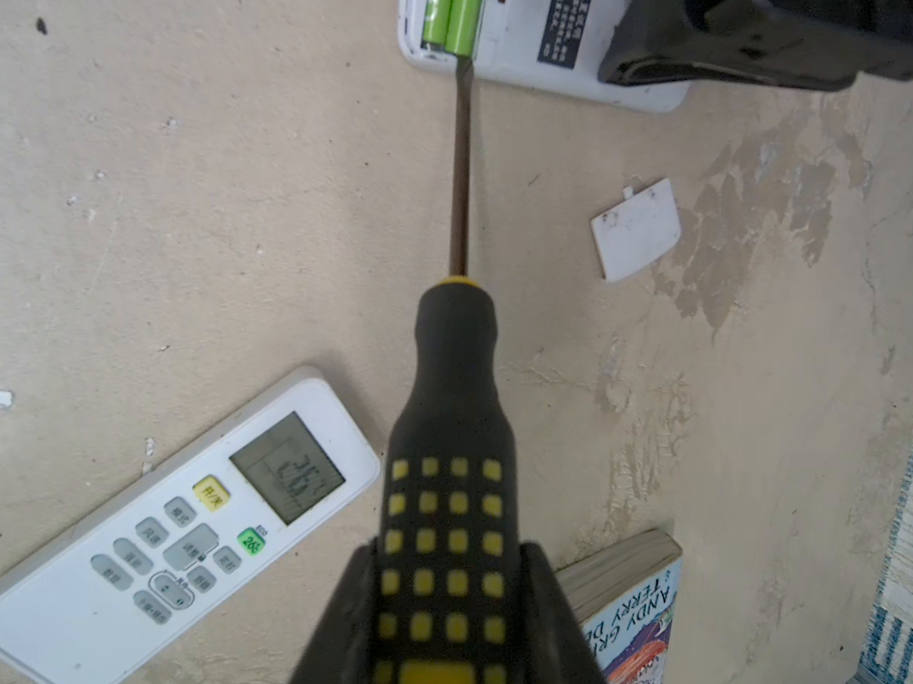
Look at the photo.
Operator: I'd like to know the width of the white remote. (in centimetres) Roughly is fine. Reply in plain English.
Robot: The width of the white remote is 5 centimetres.
